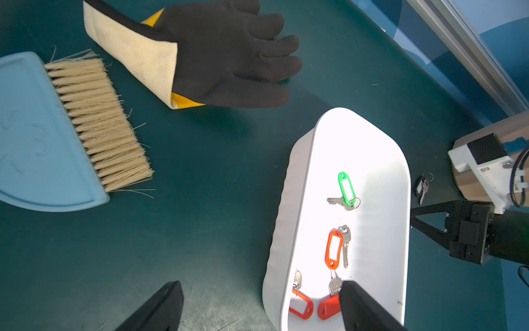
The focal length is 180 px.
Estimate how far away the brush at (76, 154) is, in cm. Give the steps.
True span ≈ 12.4 cm
Edge pixels: (76, 54), (76, 210)
Apparent span = 210 - 54 = 156 px
Distance = focal length · true span / apparent span = 180 · 12.4 / 156 = 14.3 cm
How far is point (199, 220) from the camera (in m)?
0.19
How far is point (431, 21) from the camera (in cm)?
30.6
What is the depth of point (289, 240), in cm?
16.3
